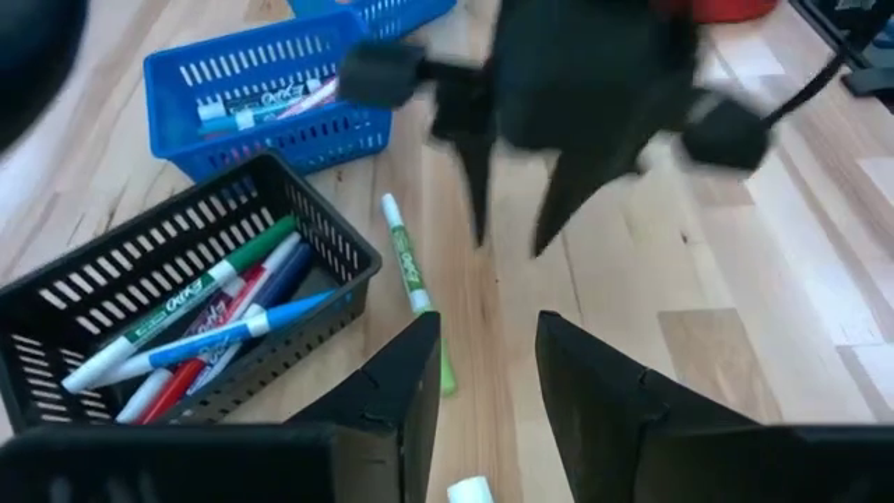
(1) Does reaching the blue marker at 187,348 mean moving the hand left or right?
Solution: left
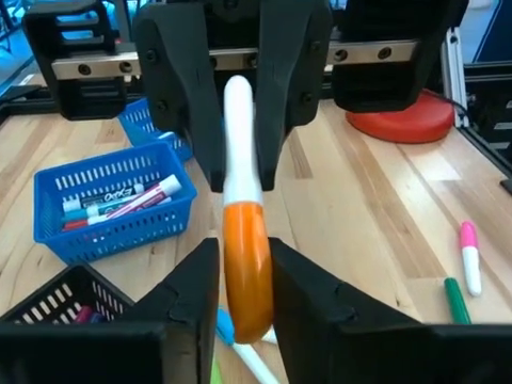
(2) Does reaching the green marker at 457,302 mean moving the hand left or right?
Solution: right
